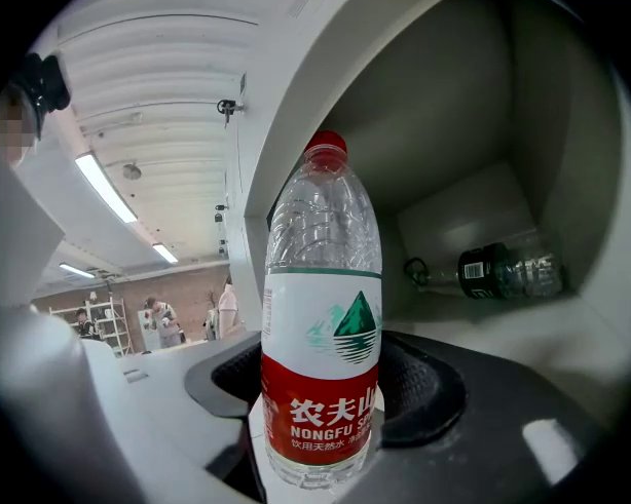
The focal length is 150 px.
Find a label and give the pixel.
(323, 393)

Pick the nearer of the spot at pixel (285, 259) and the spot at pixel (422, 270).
The nearer one is the spot at pixel (285, 259).

